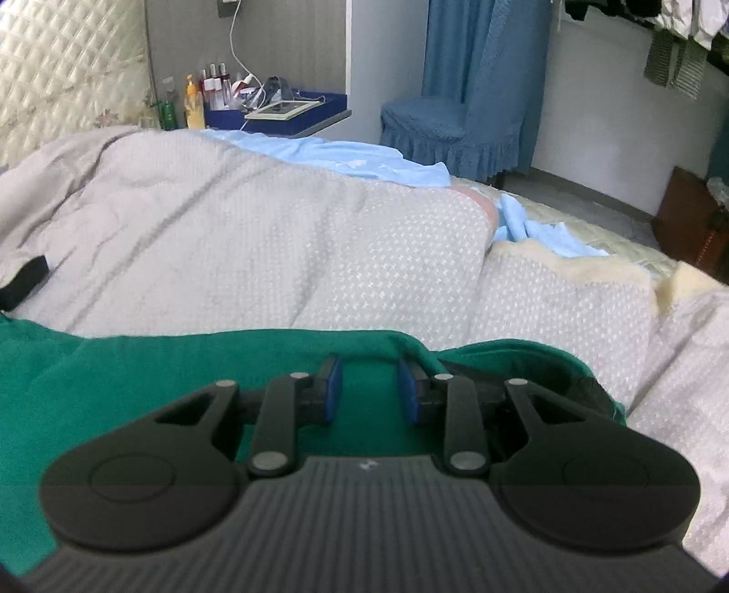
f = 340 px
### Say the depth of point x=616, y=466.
0.044 metres

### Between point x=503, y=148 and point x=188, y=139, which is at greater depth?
point x=503, y=148

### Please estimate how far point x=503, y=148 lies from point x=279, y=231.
1.035 metres

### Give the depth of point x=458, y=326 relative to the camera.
0.168 metres

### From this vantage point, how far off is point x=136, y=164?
0.327 metres

